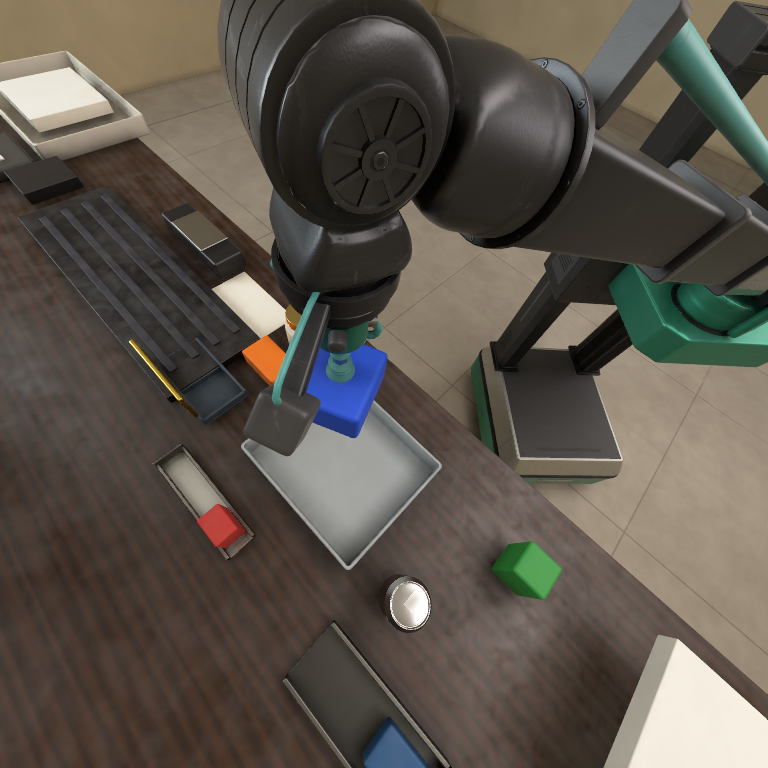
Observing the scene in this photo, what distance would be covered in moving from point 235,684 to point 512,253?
224.8 centimetres

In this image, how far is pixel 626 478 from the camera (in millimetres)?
1464

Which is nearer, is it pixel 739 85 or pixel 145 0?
pixel 739 85

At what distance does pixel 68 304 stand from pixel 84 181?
16.45 inches

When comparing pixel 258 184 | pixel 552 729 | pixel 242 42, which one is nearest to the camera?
pixel 242 42

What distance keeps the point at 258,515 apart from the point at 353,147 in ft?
1.860

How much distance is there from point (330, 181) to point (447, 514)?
1.876ft

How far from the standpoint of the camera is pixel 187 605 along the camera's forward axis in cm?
48.6

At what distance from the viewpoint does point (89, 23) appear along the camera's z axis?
2110 mm

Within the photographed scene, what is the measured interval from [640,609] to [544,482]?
821 millimetres

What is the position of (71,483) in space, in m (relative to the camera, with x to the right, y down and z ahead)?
(-0.503, 0.160, 0.543)

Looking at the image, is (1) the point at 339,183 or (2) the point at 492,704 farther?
(2) the point at 492,704

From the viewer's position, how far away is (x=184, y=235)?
756mm

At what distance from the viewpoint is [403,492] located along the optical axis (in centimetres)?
58.8

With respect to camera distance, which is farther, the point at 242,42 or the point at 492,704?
the point at 492,704

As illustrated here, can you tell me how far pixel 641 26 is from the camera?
0.474 ft

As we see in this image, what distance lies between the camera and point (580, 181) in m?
0.169

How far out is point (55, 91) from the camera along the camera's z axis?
37.76 inches

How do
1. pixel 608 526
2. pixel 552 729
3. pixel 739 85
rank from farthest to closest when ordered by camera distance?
pixel 608 526
pixel 739 85
pixel 552 729

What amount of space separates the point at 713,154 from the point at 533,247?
440.4cm

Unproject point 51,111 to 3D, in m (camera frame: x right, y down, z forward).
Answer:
(-0.899, -0.737, 0.914)

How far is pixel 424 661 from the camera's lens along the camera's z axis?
48.5 centimetres

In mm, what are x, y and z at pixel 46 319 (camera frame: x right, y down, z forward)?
(-675, -129, 675)
